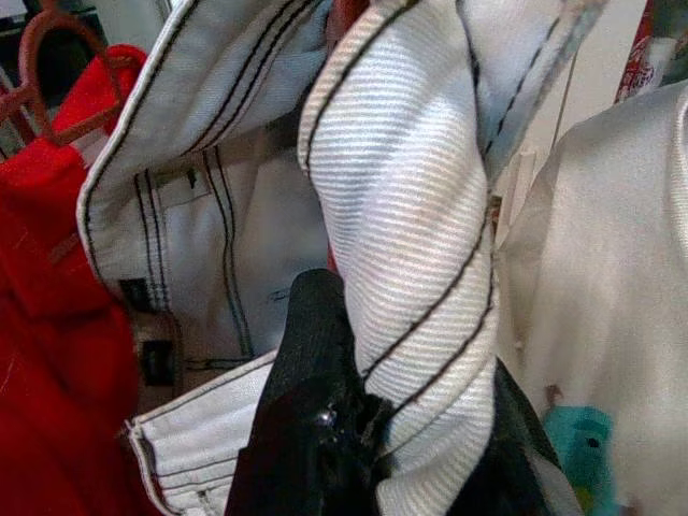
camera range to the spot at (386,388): 2.4 inches.
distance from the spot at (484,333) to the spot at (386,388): 0.6 inches.
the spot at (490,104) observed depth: 2.4 inches.
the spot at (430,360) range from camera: 2.3 inches.
